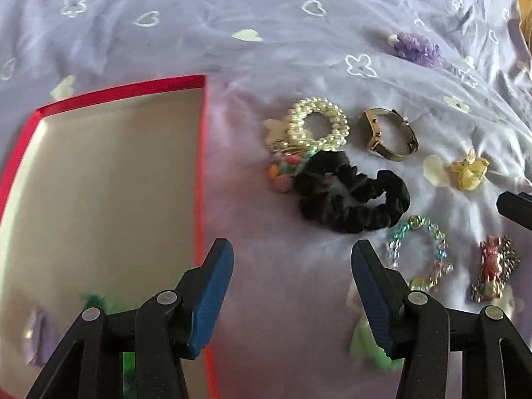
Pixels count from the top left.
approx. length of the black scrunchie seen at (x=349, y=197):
84 mm
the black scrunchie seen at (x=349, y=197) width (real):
47 mm
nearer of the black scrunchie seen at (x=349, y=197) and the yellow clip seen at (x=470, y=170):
the black scrunchie
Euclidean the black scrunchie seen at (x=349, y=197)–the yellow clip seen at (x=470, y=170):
142 mm
